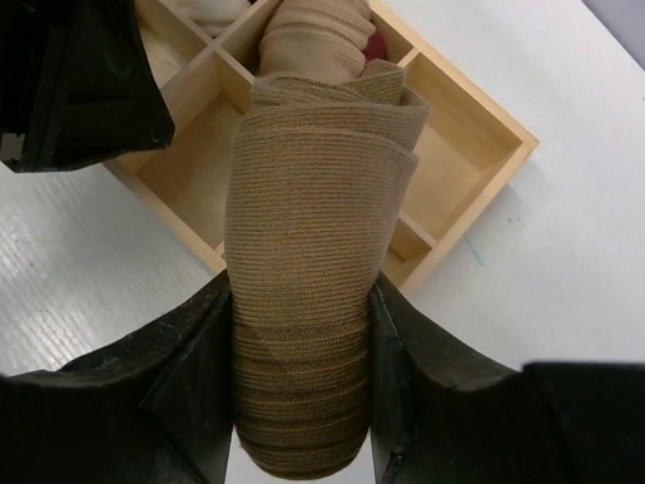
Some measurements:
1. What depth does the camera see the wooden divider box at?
11.2 in.
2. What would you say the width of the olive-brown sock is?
1.5 in.
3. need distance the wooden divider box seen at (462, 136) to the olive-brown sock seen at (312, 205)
7.8 in.
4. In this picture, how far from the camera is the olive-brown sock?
4.4 in.
